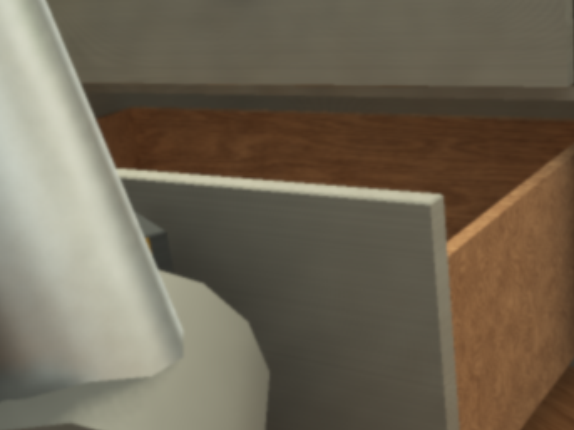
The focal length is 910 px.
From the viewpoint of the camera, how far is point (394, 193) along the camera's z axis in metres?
0.388

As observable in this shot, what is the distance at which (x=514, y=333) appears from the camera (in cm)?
46.5

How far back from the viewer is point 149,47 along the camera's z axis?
662mm

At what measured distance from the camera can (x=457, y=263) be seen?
0.401m

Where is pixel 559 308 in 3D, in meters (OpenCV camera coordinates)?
(0.159, 0.054, 0.521)

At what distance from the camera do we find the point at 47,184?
0.239 metres

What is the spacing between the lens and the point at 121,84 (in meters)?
0.708

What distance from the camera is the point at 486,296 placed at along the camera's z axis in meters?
0.430

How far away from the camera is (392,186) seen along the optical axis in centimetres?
68.7

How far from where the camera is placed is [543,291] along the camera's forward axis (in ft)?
1.624
